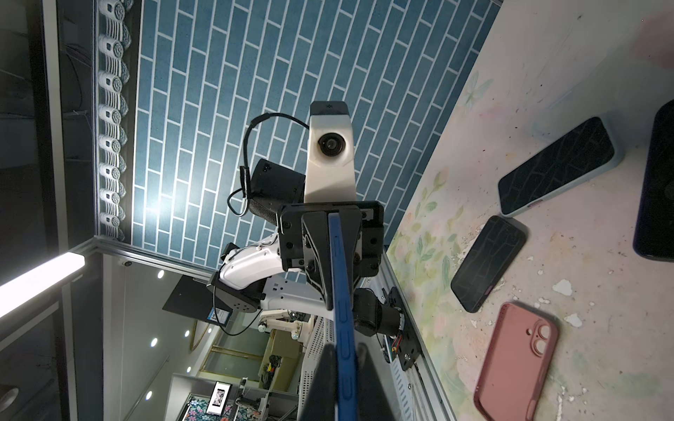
Width of the phone at (502, 239) greater than 4 cm? Answer yes or no. -> yes
I need the length of the phone at (502, 239). -> 15.1 cm
